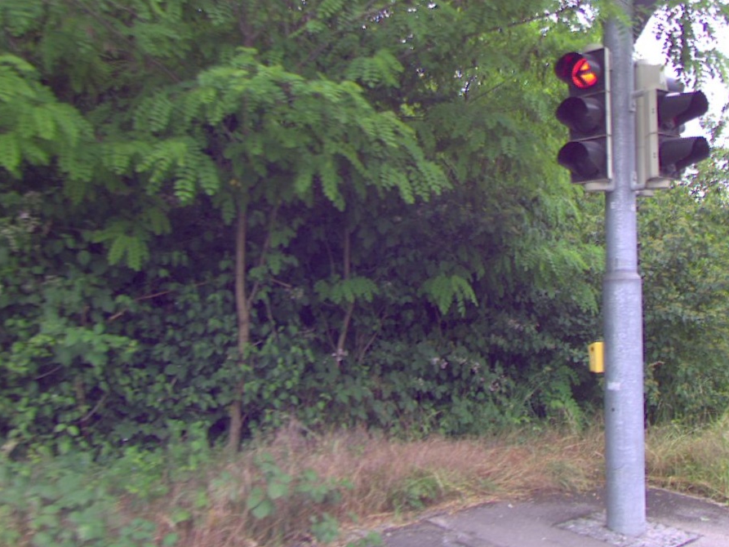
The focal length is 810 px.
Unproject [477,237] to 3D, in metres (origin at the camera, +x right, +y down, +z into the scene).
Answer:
(0.94, -0.28, 6.79)

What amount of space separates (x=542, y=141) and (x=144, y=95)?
128 inches

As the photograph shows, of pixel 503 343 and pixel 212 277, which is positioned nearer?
pixel 212 277

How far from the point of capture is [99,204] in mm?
5480

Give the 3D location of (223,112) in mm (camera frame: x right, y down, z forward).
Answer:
(-872, -951, 4959)

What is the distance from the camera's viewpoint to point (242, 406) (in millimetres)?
6180

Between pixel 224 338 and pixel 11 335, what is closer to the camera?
pixel 11 335

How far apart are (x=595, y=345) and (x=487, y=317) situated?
192cm

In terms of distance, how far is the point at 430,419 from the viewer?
7.08 meters

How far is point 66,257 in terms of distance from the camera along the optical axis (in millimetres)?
5426

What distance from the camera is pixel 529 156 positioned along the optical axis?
6.21m

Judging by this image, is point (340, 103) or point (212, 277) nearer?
point (340, 103)

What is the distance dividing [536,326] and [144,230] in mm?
4140

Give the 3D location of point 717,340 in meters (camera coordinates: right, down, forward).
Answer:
(3.20, 0.59, 7.52)

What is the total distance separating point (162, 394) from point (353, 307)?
1803 mm

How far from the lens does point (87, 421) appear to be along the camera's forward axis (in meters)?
5.80

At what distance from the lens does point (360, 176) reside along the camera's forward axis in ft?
20.5

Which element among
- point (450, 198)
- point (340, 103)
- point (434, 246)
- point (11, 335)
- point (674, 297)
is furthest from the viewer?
point (674, 297)

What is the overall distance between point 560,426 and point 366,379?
6.44 feet

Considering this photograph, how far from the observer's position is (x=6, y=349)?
16.6 feet

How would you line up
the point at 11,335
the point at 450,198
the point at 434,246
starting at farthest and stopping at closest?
1. the point at 434,246
2. the point at 450,198
3. the point at 11,335

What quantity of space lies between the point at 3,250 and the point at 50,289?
0.37m

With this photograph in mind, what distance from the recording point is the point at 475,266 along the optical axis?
22.7 feet
